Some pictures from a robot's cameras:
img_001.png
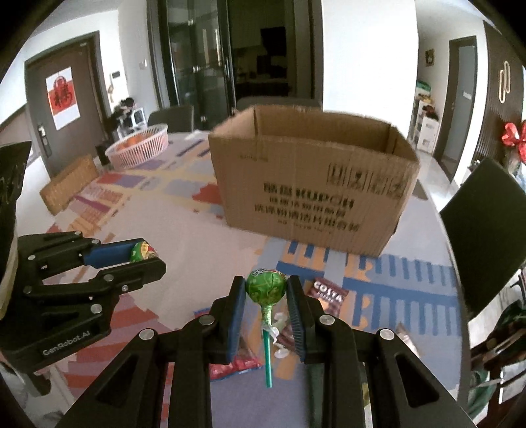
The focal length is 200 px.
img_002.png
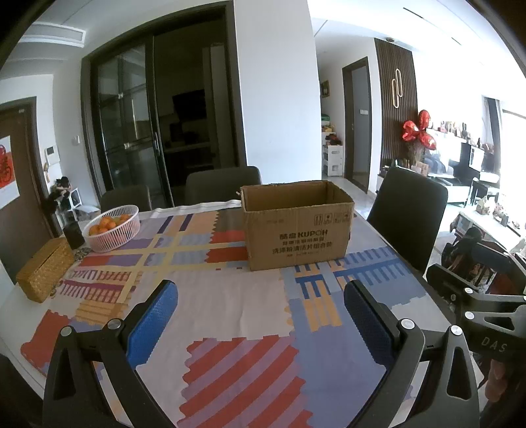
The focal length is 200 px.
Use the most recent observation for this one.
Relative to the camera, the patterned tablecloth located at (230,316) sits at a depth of 337 mm.
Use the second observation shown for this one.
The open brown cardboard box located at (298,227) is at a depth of 392 mm.
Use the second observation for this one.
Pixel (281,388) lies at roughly 211 mm from the camera.
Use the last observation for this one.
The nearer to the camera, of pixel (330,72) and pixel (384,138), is pixel (384,138).
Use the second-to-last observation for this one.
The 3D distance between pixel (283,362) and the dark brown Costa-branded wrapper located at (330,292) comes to 92 mm.
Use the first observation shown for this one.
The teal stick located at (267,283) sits 109 mm from the camera.
